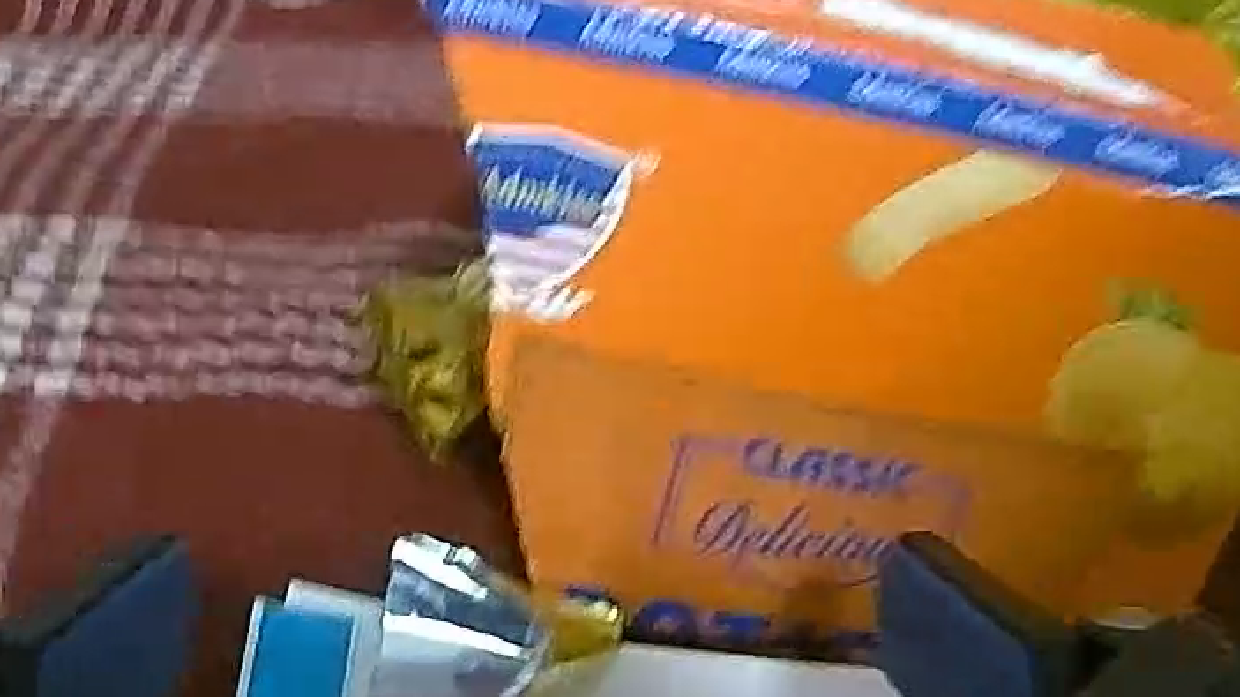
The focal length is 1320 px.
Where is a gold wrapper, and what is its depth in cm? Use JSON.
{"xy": [424, 325], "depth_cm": 23.7}
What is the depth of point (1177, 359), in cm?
17.5
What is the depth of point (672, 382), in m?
0.183
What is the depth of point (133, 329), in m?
0.265
